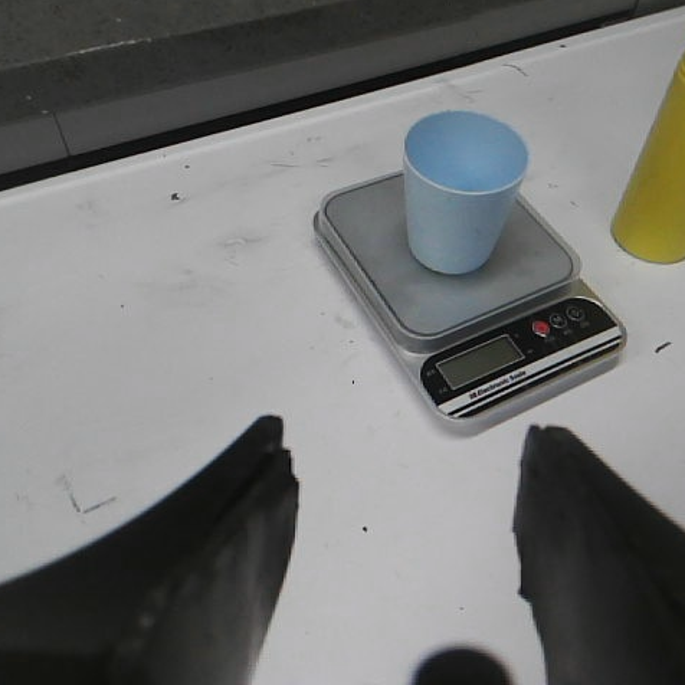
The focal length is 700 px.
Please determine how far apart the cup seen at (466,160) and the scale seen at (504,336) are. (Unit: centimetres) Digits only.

11.5

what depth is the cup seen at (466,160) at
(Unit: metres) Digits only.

0.454

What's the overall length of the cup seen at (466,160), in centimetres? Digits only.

10.0

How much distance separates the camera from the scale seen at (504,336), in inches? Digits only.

17.8

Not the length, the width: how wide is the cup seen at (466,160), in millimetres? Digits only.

66

